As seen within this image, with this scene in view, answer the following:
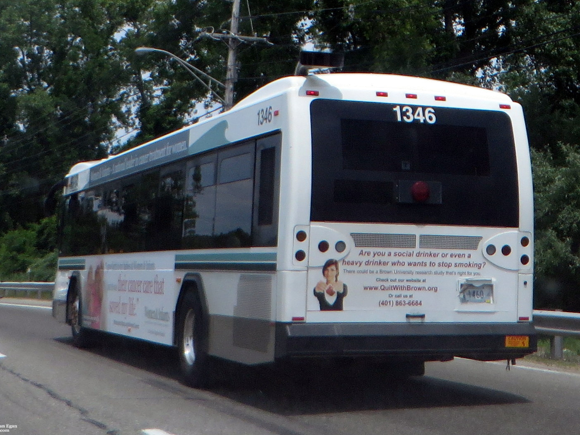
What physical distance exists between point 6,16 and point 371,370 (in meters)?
46.8

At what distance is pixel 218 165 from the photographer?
32.0 feet

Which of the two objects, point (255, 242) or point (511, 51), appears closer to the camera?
point (255, 242)

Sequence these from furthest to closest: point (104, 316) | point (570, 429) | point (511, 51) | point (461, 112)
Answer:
point (511, 51) → point (104, 316) → point (461, 112) → point (570, 429)

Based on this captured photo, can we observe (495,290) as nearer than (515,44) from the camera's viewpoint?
Yes

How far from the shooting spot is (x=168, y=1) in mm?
40529

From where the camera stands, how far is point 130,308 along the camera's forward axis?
12530mm

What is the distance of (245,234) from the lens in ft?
29.1

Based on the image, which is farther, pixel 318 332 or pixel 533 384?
pixel 533 384

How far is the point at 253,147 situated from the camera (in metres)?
8.88

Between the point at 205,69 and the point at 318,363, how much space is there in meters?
32.1

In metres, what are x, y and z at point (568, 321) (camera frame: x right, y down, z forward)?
(3.67, 1.37, 11.81)

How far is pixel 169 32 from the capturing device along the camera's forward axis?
3880 cm

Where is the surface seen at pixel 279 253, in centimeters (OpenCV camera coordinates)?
(-10, 32, 813)

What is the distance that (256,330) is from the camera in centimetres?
847

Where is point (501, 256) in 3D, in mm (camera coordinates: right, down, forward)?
(2057, 383, 8754)

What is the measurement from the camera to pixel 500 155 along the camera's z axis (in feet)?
29.1

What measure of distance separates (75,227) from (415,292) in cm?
869

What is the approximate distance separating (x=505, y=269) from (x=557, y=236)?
455 inches

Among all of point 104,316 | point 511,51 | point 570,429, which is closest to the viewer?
point 570,429

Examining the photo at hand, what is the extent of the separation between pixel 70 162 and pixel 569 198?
40273mm

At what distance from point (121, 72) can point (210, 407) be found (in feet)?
149

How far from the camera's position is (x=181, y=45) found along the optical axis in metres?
39.5
